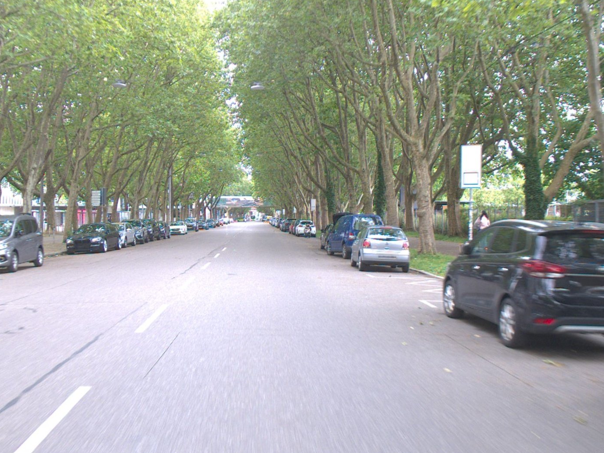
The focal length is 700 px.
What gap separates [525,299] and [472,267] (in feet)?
7.18

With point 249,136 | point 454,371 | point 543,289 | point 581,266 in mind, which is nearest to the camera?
point 454,371

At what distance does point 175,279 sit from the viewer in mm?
18099

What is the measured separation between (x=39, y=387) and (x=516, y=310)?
19.7ft

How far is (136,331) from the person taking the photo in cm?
938

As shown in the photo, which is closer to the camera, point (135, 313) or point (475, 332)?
point (475, 332)

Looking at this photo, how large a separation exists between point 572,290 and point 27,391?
20.5 ft

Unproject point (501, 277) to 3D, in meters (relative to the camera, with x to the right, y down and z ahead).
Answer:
(2.73, 0.67, 9.73)

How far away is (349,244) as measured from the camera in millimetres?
29696

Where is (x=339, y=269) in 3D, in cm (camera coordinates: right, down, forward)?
(124, 136, 2319)

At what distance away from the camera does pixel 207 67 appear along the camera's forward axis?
168 feet

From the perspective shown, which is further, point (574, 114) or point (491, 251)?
point (574, 114)

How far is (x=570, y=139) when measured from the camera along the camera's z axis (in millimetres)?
44242

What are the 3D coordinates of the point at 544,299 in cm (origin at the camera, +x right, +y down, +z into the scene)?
(294, 85, 867)

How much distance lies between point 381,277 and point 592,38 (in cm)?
898

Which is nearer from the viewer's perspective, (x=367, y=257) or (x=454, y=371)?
(x=454, y=371)

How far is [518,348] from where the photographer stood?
9.05 m

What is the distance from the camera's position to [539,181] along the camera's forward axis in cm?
3593

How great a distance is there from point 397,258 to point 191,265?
6.89m

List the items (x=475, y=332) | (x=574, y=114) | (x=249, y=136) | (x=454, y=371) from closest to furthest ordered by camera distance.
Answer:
(x=454, y=371) < (x=475, y=332) < (x=574, y=114) < (x=249, y=136)

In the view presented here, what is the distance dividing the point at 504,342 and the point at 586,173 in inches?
1195

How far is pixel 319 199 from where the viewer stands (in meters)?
78.7

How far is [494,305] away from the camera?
32.9ft
